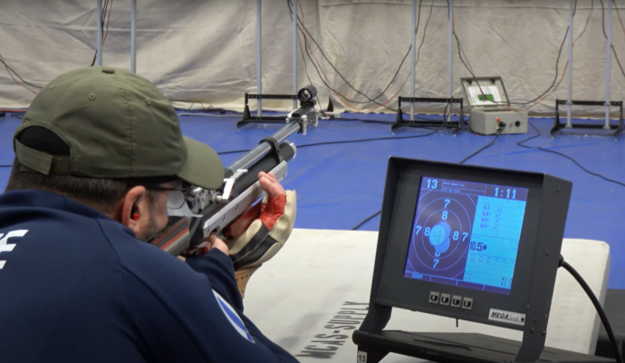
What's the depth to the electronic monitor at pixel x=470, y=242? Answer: 1.8 metres
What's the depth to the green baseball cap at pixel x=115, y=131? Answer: 1.5 metres
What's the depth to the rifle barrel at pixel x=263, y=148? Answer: 2.1 metres
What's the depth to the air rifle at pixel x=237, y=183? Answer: 2.0 metres
